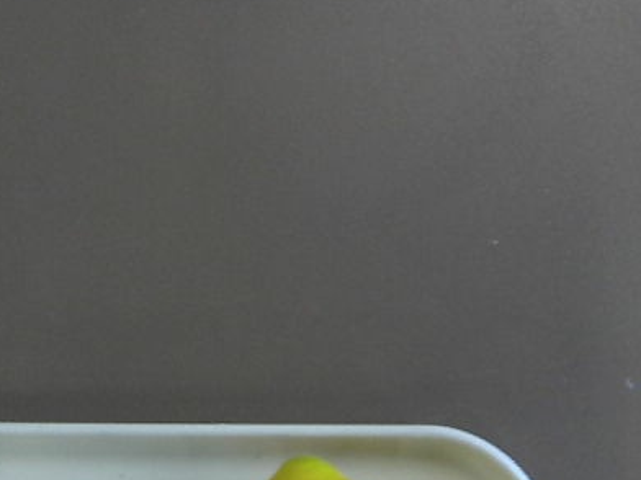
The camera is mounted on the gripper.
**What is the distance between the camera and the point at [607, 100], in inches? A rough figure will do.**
The camera is 10 in from the point at [607, 100].

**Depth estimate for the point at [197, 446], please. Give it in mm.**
It's 232 mm away.

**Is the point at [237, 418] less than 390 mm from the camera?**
Yes.

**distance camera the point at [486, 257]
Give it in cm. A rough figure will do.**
24 cm, roughly.

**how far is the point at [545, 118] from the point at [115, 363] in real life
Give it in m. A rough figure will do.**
About 0.16 m, straight-line.

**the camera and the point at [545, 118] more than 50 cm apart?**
No.

